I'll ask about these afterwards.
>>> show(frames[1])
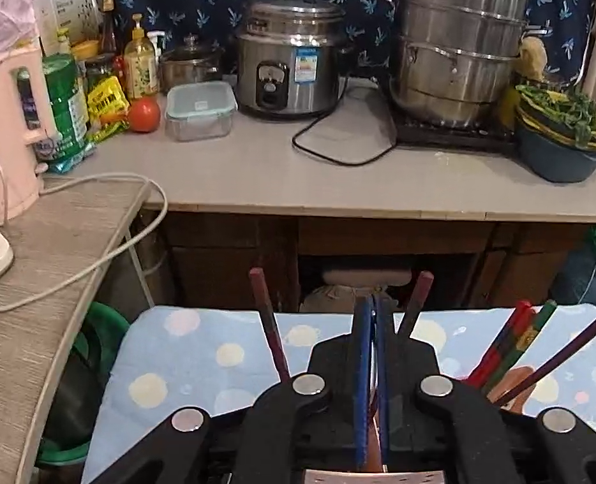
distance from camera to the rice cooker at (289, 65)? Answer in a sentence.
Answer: In this image, the depth of the rice cooker at (289, 65) is roughly 75.1 centimeters.
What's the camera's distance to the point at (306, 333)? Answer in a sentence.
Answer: The depth at the point at (306, 333) is 46.9 centimeters.
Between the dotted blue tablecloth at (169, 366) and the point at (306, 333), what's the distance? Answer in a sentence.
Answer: The distance separating the dotted blue tablecloth at (169, 366) and the point at (306, 333) is roughly 17.2 centimeters.
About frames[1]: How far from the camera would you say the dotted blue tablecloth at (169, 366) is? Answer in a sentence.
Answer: The dotted blue tablecloth at (169, 366) lies at roughly 43.2 centimeters from the camera.
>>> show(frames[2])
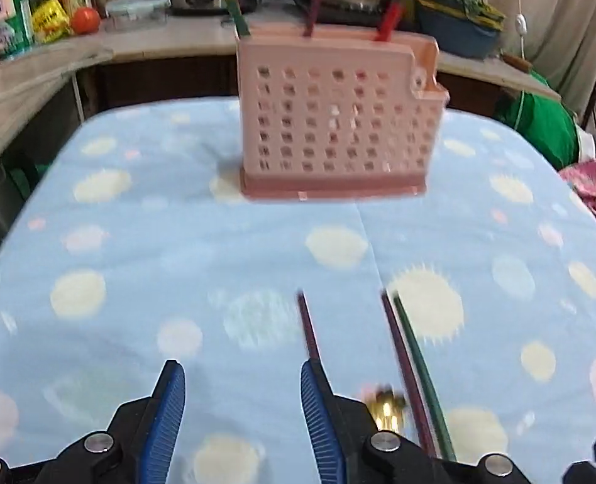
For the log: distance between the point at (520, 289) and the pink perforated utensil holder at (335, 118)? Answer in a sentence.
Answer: The vector from the point at (520, 289) to the pink perforated utensil holder at (335, 118) has a length of 21.2 centimeters.
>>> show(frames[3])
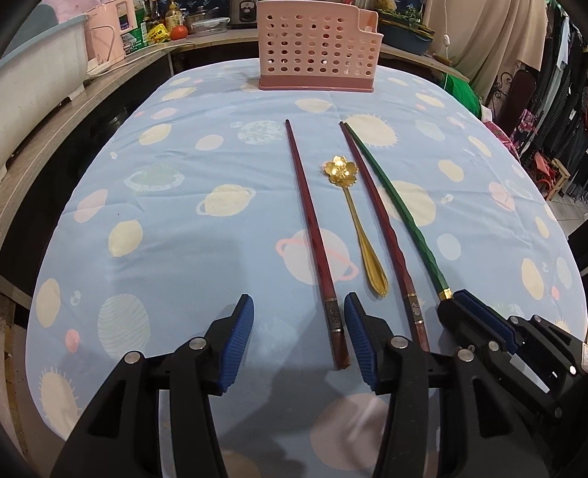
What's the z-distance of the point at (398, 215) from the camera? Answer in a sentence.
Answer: Along the camera's viewing axis, the point at (398, 215) is 16.9 centimeters out.
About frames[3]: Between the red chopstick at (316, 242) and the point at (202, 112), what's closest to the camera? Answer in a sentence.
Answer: Of the point at (202, 112) and the red chopstick at (316, 242), the one nearer the lens is the red chopstick at (316, 242).
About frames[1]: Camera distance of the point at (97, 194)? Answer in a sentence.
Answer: The range from the camera to the point at (97, 194) is 58.0 centimeters.
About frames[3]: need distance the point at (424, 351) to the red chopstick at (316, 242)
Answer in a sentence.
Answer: Between the point at (424, 351) and the red chopstick at (316, 242), the distance is 9.7 centimeters.
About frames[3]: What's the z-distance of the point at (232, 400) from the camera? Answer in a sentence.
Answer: The point at (232, 400) is at a depth of 9.9 centimeters.
